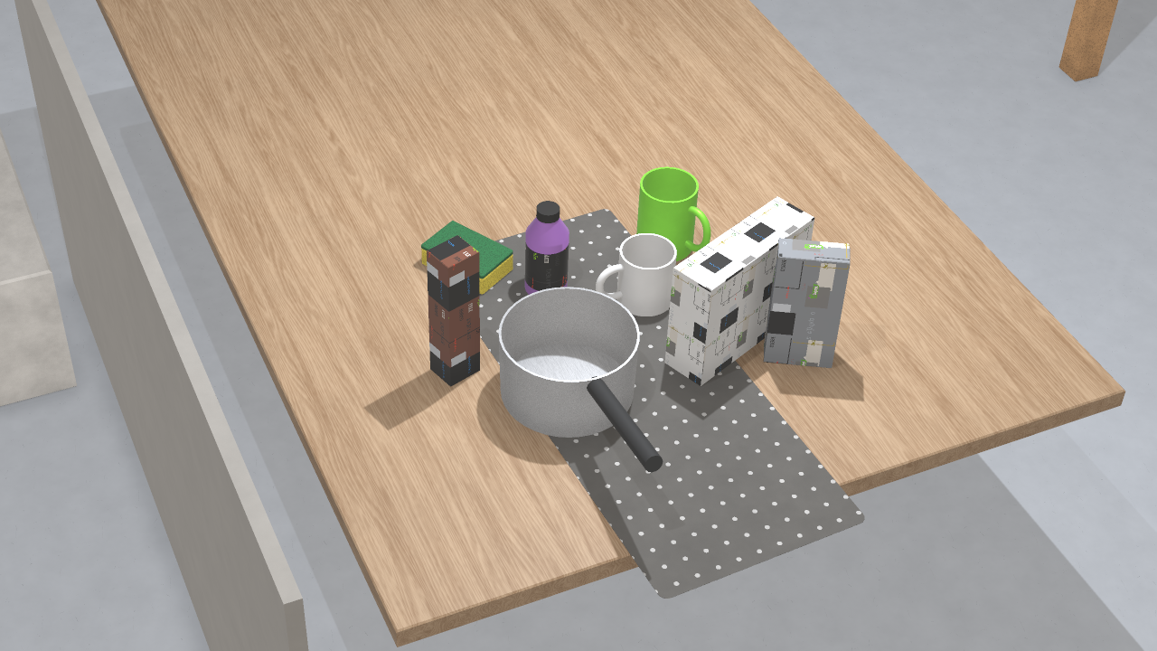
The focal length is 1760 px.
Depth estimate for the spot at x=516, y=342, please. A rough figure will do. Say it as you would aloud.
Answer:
Seven feet
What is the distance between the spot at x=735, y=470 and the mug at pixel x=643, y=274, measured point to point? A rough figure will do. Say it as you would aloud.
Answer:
One foot
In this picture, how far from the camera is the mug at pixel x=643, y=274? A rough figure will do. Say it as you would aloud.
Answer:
Seven feet
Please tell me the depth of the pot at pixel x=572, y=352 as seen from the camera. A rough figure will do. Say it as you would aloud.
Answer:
Seven feet
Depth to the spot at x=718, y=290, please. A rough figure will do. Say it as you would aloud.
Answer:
Seven feet
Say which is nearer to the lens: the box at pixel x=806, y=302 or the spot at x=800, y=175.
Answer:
The box at pixel x=806, y=302
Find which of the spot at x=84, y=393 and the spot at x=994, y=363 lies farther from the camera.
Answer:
The spot at x=84, y=393
